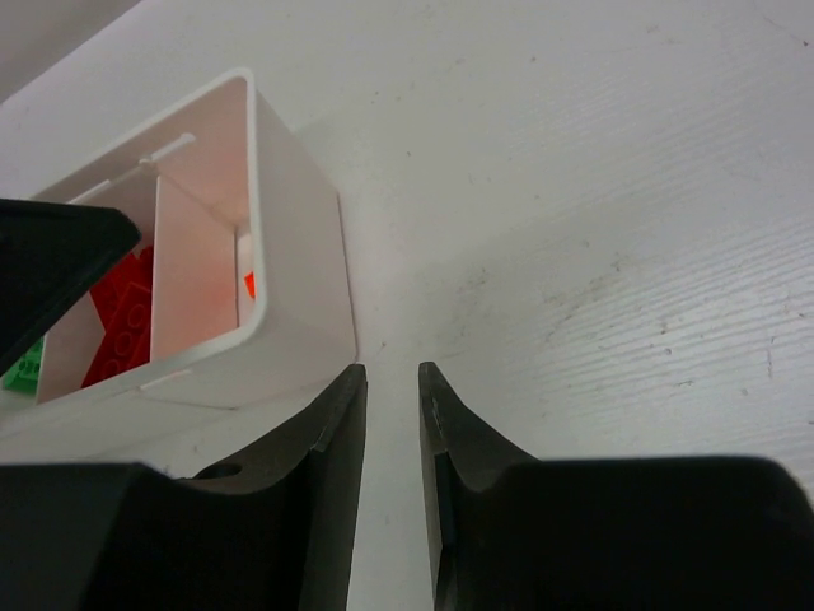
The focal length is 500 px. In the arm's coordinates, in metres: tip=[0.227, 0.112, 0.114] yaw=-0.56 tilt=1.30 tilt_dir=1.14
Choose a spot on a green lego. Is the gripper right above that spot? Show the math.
Green lego: pixel (20, 378)
Where the gripper would land: (492, 423)
Error right in the image: about -0.321 m
Error up in the image: about 0.051 m
Image right, in the arm's axes = (cos(yaw), sin(yaw)) = (cos(-0.56), sin(-0.56)) = (0.847, -0.531)
Image up, in the arm's axes = (-sin(yaw), cos(yaw)) = (0.531, 0.847)
Move = error right * image right + error up * image up = -0.321 * (0.847, -0.531) + 0.051 * (0.531, 0.847) = (-0.245, 0.214) m
Target = tip + move = (0.227, 0.112) + (-0.245, 0.214) = (-0.018, 0.326) m
Distance to move = sqrt((-0.245)^2 + 0.214^2) = 0.325 m
Lined up (within 0.02 m)? 0.325 >= 0.02, so no
